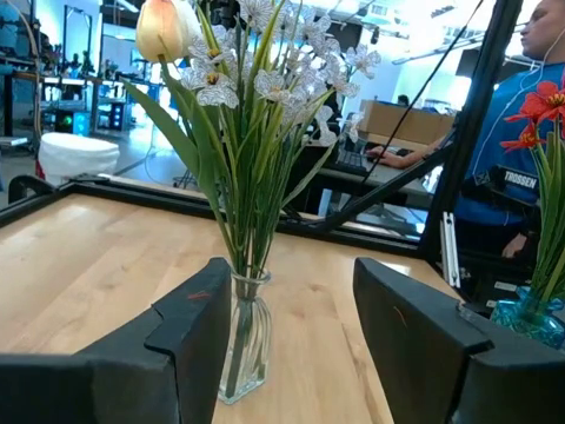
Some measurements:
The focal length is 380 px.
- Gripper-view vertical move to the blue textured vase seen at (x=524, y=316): Down.
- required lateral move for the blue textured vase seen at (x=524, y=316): Right.
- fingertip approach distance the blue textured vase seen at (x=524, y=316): 18 cm.
